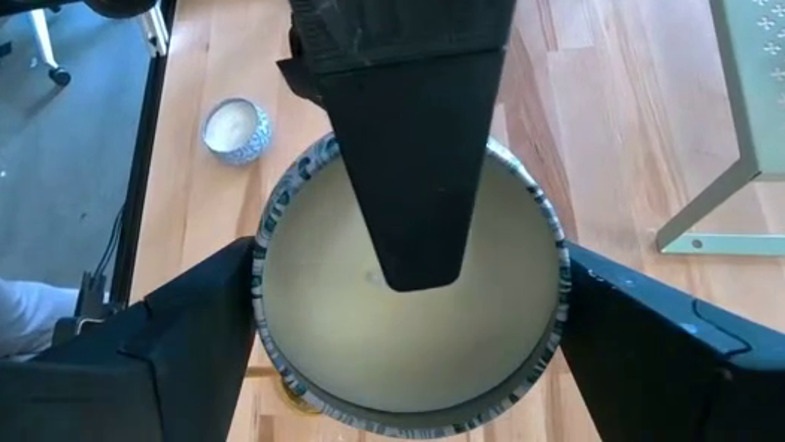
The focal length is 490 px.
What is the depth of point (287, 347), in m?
0.09
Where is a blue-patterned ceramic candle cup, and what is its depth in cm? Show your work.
Location: (324, 315)
Opposite edges: (252, 284), (567, 292)
Apparent span = sqrt((567 - 252)^2 + (292 - 284)^2) = 315 px
Physical span ≈ 5.9 cm
Depth = focal length * physical span / apparent span = 490 * 5.9 / 315 = 9.2 cm
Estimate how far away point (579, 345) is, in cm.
9.0
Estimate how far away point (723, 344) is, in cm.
6.2
